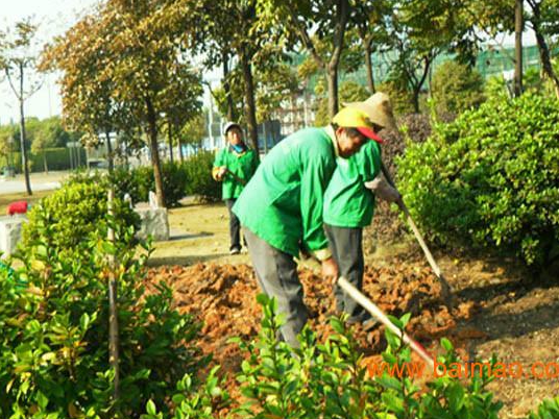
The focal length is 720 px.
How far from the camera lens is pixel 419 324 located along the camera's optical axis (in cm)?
571

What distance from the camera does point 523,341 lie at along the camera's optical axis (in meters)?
5.09

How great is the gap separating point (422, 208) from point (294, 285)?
264cm

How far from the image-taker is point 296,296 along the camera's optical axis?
14.7ft

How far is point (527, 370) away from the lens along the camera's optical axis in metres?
4.48

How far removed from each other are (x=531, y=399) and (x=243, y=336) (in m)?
2.40

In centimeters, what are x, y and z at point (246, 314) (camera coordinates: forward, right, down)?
(626, -29, 91)

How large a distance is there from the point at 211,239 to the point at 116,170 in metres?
11.1

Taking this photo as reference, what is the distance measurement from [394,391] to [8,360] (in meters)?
1.46

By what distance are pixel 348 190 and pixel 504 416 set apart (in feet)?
7.63

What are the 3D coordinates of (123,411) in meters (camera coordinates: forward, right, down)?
(2.74, -0.59, 0.77)

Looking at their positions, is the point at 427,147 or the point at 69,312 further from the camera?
the point at 427,147

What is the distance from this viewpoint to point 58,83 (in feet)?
70.3

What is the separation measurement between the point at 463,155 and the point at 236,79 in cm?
1229

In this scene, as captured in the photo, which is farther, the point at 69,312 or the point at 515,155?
the point at 515,155

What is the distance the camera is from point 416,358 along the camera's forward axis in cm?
464

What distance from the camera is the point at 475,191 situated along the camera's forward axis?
6.49 metres

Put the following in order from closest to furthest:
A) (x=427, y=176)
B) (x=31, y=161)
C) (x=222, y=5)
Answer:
1. (x=427, y=176)
2. (x=222, y=5)
3. (x=31, y=161)

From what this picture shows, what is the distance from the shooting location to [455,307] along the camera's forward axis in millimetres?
6013

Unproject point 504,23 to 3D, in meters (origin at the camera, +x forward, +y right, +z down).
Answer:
(20.08, 6.24, -5.17)

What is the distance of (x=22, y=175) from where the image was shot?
63807 millimetres

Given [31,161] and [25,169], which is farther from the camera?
[31,161]

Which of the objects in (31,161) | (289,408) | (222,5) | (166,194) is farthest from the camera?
(31,161)
